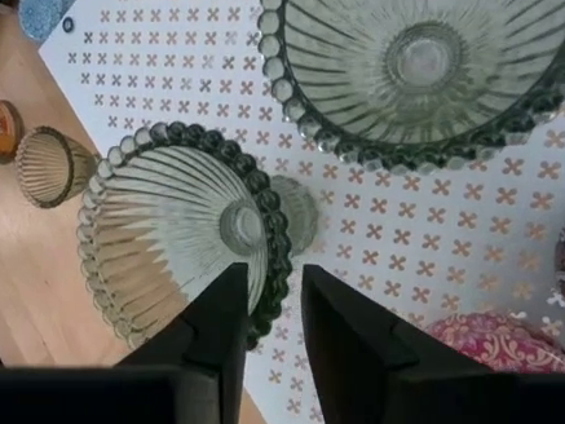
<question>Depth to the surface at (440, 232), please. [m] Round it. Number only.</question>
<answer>0.18</answer>
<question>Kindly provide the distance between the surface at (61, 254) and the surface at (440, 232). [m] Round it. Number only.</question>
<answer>0.42</answer>
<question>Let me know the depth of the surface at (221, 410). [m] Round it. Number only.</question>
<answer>0.06</answer>
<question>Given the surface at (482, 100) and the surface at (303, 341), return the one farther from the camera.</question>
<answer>surface at (303, 341)</answer>
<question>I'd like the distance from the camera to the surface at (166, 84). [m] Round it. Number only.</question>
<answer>0.21</answer>
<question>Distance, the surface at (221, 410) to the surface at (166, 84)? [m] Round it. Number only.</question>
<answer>0.18</answer>
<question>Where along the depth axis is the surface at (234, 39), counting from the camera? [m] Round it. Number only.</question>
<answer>0.20</answer>
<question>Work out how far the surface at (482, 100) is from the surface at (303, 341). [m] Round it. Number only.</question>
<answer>0.13</answer>
